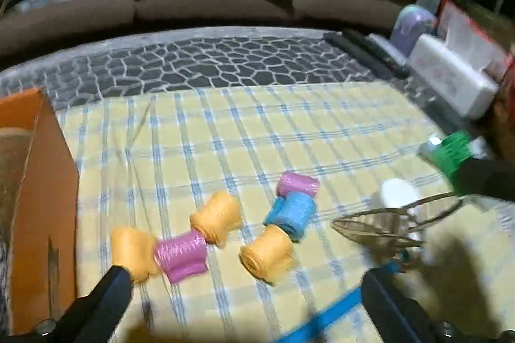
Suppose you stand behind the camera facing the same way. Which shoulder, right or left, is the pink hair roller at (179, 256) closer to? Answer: Left.
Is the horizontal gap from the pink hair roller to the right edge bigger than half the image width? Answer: Yes.
